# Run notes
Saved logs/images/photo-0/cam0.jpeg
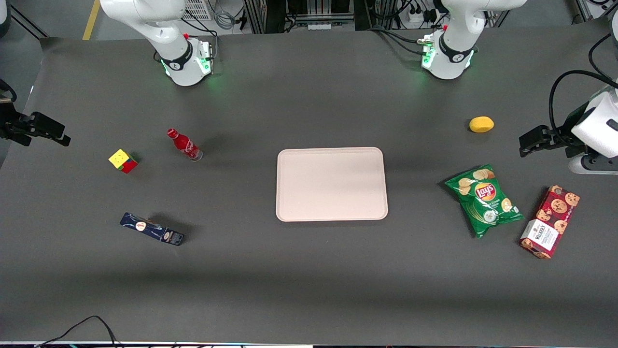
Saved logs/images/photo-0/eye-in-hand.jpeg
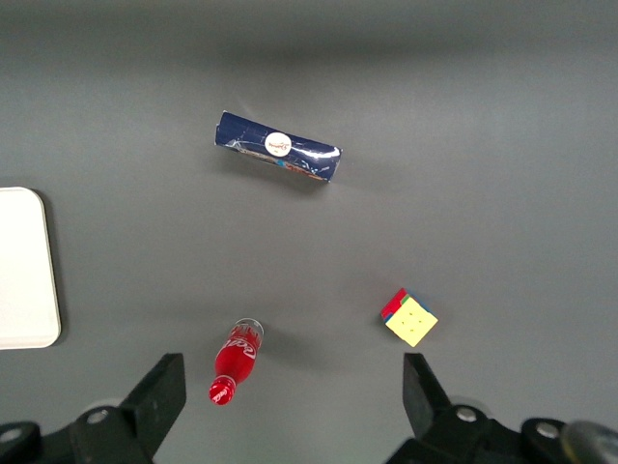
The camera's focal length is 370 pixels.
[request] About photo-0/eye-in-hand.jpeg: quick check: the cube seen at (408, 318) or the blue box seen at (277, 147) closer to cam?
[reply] The blue box sits closer.
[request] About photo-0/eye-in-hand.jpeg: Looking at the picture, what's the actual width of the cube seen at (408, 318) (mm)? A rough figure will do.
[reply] 75 millimetres, roughly.
